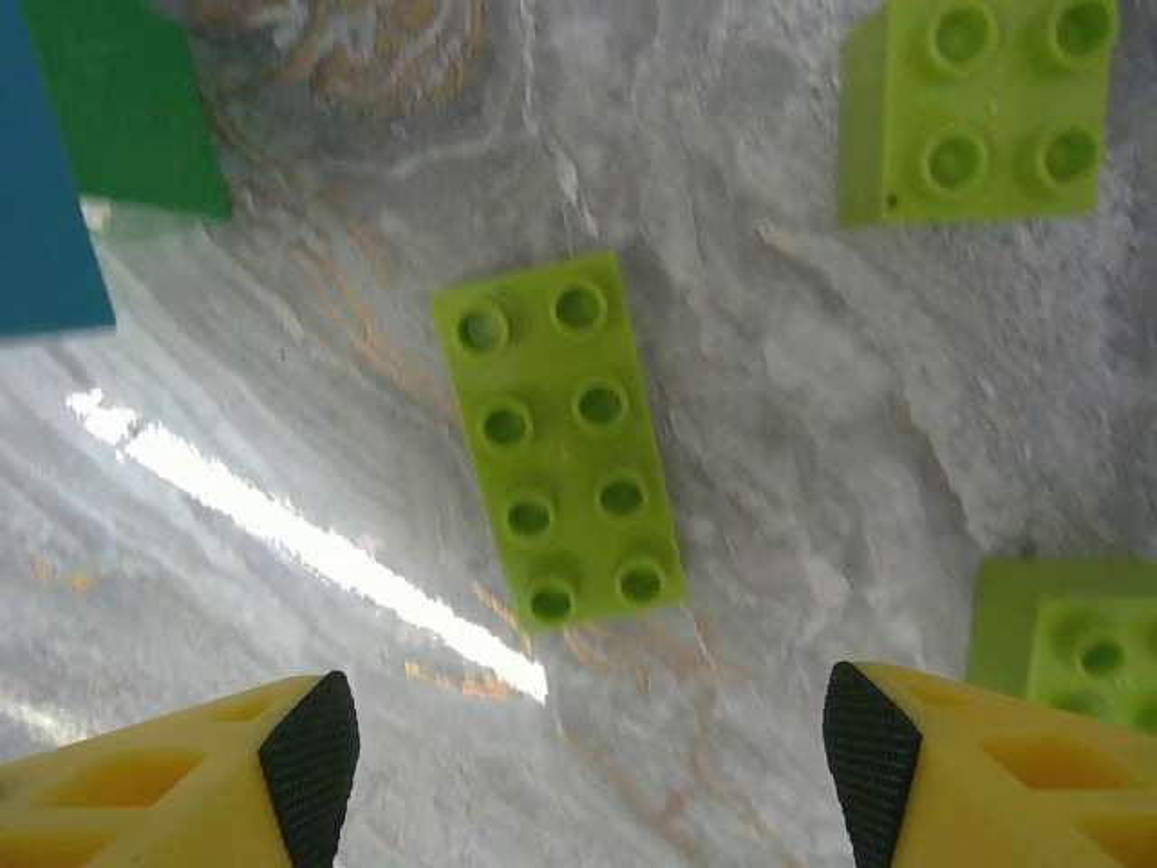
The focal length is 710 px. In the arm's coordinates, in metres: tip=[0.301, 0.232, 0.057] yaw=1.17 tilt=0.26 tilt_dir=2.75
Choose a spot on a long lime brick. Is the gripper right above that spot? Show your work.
Long lime brick: at (561, 445)
Spot straight below the gripper: (587, 604)
Error right in the image: about -0.004 m
Error up in the image: about 0.029 m
Image right, in the arm's axes = (cos(yaw), sin(yaw)) = (cos(1.17), sin(1.17)) = (0.390, 0.921)
Image up, in the arm's axes = (-sin(yaw), cos(yaw)) = (-0.921, 0.390)
Move = error right * image right + error up * image up = -0.004 * (0.390, 0.921) + 0.029 * (-0.921, 0.390) = (-0.028, 0.008) m
New position = tip + move = (0.301, 0.232) + (-0.028, 0.008) = (0.273, 0.240) m
Length of the move = sqrt((-0.028)^2 + 0.008^2) = 0.029 m
Lined up (within 0.02 m)? 0.029 >= 0.02, so no
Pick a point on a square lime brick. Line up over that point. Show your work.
Square lime brick: at (986, 109)
Spot straight below the gripper: (587, 604)
Error right in the image: about 0.058 m
Error up in the image: about 0.079 m
Image right, in the arm's axes = (cos(yaw), sin(yaw)) = (cos(1.17), sin(1.17)) = (0.390, 0.921)
Image up, in the arm's axes = (-sin(yaw), cos(yaw)) = (-0.921, 0.390)
Move = error right * image right + error up * image up = 0.058 * (0.390, 0.921) + 0.079 * (-0.921, 0.390) = (-0.050, 0.084) m
New position = tip + move = (0.301, 0.232) + (-0.050, 0.084) = (0.251, 0.316) m
Length of the move = sqrt((-0.050)^2 + 0.084^2) = 0.098 m
Lined up before moving (within 0.02 m)? 0.098 >= 0.02, so no
